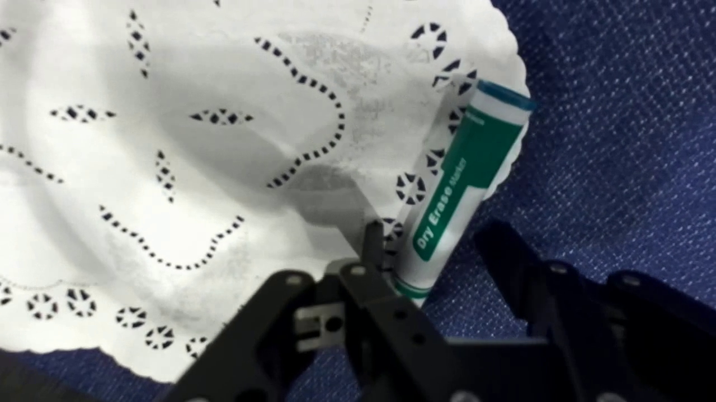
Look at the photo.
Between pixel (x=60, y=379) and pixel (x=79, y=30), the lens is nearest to pixel (x=79, y=30).
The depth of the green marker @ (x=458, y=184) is 0.14 m.
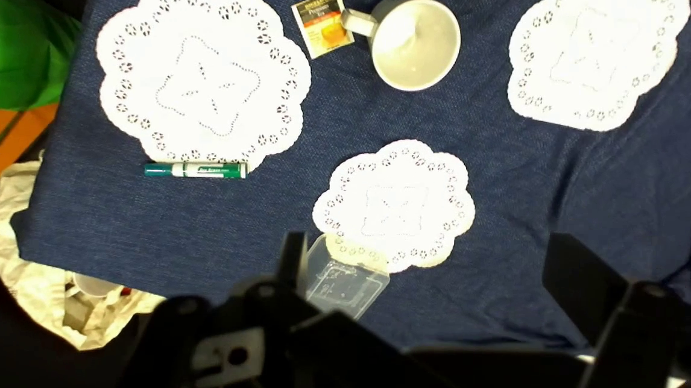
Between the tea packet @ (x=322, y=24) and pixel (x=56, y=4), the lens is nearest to the tea packet @ (x=322, y=24).
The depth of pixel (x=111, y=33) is 0.48 m.
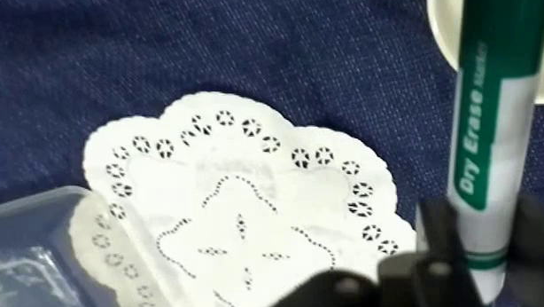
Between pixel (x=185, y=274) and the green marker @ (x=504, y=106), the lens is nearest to the green marker @ (x=504, y=106).
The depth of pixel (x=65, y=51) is 0.42 m.
